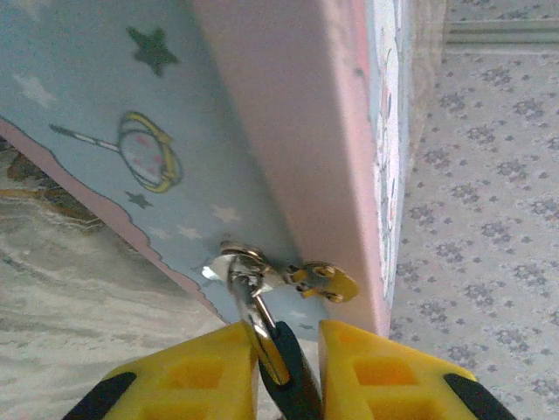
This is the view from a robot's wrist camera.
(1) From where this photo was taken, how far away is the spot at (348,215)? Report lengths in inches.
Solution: Around 2.7 in.
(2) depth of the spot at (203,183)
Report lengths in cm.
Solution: Around 7.3 cm.
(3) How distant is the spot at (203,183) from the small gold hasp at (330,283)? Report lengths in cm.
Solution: Around 4.0 cm.
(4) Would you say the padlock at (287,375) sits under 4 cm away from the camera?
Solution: No.
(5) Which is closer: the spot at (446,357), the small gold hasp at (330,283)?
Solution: The small gold hasp at (330,283).
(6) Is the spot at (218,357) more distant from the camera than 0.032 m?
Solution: Yes.
